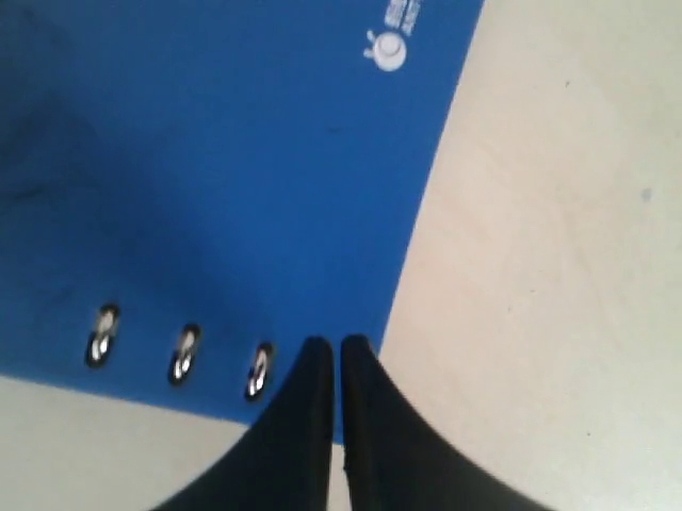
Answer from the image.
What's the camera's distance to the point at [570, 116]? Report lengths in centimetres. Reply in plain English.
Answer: The depth of the point at [570, 116] is 17.9 cm.
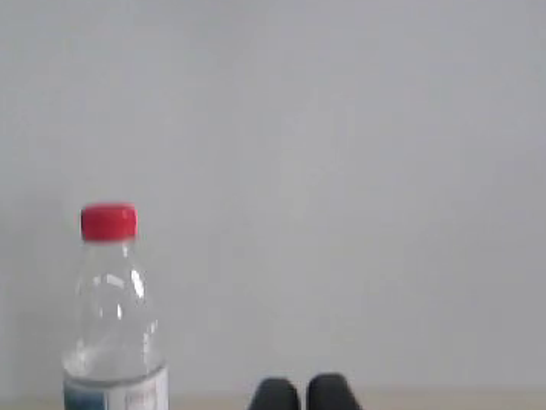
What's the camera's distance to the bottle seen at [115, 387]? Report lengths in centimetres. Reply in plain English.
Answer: The depth of the bottle seen at [115, 387] is 44.0 cm.
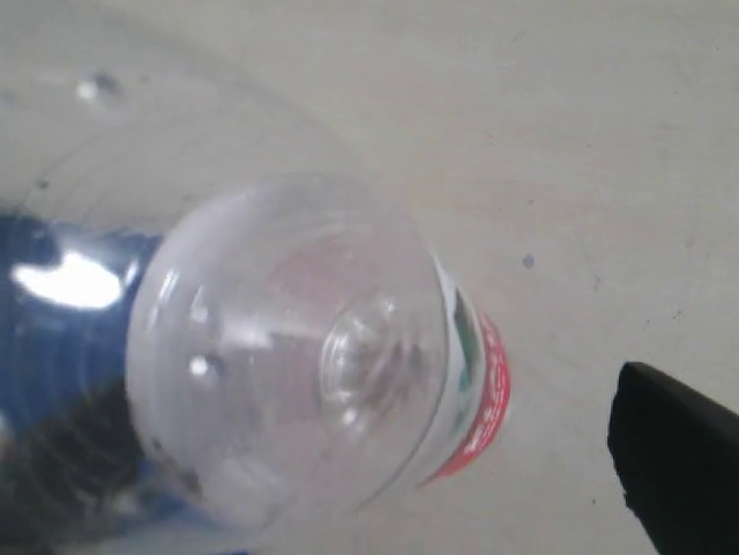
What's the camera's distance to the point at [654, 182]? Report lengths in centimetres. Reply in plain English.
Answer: The depth of the point at [654, 182] is 21.1 cm.
